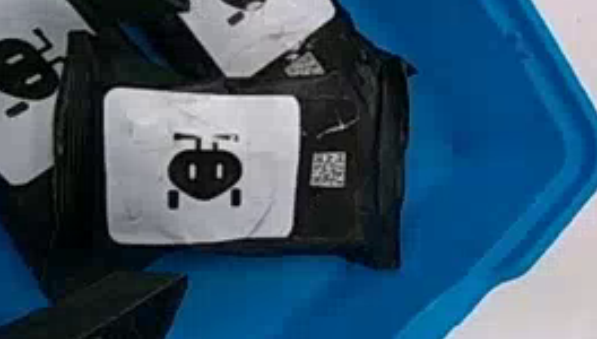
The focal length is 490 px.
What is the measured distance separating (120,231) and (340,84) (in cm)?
9.6

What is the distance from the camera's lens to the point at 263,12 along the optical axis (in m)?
0.208

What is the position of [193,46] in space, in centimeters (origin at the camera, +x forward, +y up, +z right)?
(20.6, 5.1, -4.3)

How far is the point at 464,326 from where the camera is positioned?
0.880 feet

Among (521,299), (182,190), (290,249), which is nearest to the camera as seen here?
(182,190)

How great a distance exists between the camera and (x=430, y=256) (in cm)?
21.4

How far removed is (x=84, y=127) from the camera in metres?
0.182

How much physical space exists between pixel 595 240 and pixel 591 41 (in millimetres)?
129

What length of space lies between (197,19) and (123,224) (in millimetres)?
86

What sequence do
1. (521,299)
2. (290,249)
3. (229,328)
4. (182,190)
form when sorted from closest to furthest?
(182,190), (290,249), (229,328), (521,299)

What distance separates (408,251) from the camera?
0.746 ft

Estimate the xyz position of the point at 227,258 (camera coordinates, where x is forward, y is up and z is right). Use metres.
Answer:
(0.233, -0.041, -0.032)

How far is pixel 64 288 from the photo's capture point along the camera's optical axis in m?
0.198

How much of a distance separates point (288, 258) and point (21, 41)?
0.140 metres

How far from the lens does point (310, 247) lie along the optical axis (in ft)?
0.662

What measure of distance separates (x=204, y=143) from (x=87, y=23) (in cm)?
7.1

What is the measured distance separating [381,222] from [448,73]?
0.275ft

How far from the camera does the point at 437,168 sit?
25.9 centimetres

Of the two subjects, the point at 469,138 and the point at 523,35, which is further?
the point at 469,138

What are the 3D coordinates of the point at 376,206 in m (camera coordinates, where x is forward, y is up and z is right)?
(0.206, -0.016, 0.033)

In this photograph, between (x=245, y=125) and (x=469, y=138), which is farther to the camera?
(x=469, y=138)

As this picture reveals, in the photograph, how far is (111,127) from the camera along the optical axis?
0.171 meters

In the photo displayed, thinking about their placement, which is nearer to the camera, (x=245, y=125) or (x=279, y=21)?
(x=245, y=125)
